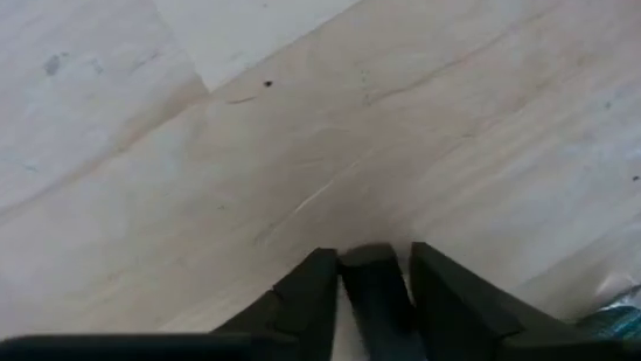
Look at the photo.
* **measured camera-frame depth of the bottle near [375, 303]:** 3.8 inches
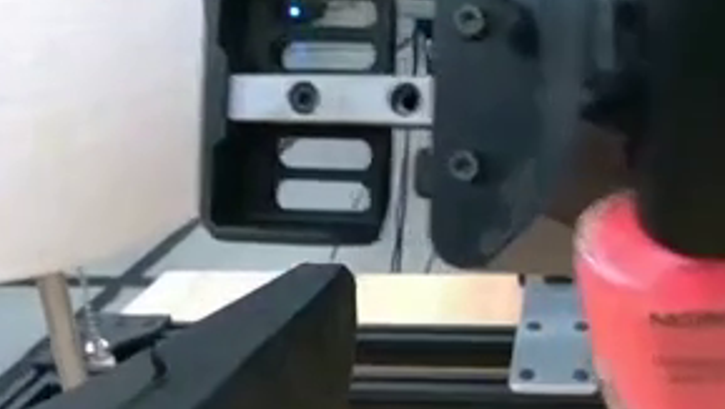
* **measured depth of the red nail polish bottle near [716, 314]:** 3.0 inches
